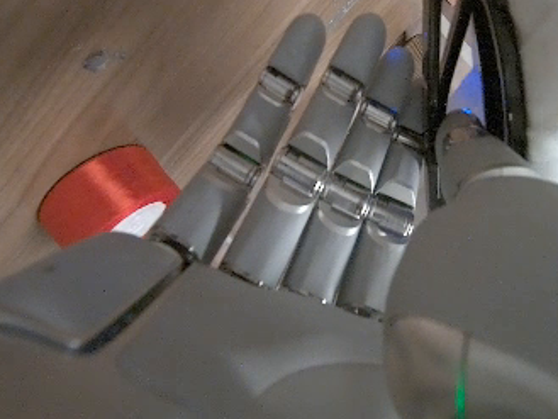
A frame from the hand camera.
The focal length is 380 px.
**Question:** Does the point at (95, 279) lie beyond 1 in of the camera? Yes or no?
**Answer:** yes

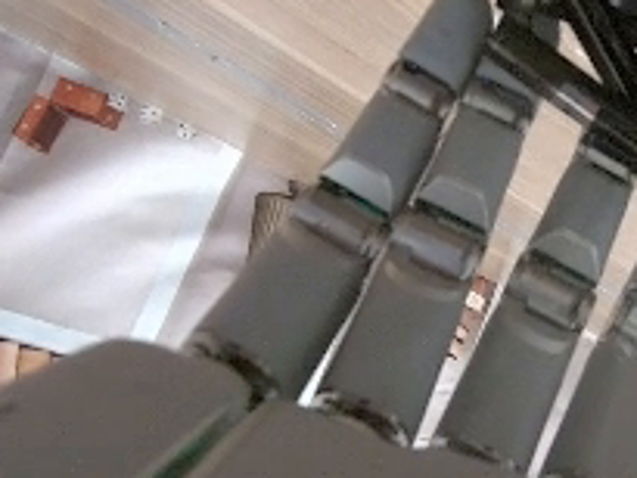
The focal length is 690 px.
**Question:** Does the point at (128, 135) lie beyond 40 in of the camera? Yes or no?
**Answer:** no

